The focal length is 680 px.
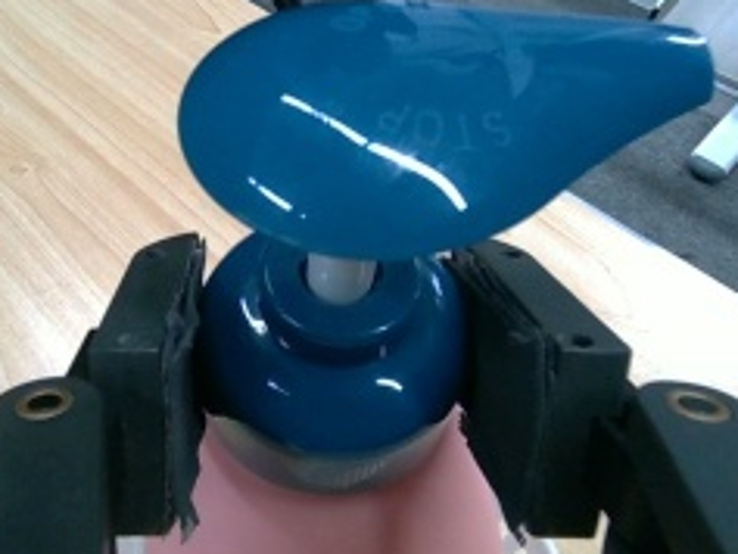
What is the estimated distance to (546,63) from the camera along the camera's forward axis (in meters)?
0.06

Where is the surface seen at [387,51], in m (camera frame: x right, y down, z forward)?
(0.002, -0.021, 0.063)

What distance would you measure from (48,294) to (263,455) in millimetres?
260

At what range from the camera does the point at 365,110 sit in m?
0.06

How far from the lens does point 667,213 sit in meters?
1.27

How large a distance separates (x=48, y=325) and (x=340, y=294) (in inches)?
10.27

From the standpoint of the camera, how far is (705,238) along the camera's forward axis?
1254mm

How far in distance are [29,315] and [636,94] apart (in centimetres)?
29.6

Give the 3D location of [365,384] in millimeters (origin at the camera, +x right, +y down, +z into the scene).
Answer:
(-1, 12, 81)

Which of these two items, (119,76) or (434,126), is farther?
(119,76)

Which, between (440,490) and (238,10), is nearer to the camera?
(440,490)

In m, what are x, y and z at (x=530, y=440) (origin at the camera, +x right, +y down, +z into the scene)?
(0.018, 0.018, 0.079)

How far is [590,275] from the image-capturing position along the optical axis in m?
0.36

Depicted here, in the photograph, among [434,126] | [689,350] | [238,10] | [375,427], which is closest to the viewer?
[434,126]

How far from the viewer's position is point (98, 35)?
41.5cm

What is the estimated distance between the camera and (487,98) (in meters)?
0.06

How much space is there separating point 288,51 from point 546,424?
4.8 centimetres

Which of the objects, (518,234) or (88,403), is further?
(518,234)

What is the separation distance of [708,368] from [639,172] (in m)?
1.07

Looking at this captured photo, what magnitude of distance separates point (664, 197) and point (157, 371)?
1.35 metres

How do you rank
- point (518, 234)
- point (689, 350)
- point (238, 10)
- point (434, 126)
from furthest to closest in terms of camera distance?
point (238, 10) → point (518, 234) → point (689, 350) → point (434, 126)

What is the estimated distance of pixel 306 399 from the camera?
0.08 metres

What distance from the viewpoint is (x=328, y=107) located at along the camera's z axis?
0.197 ft
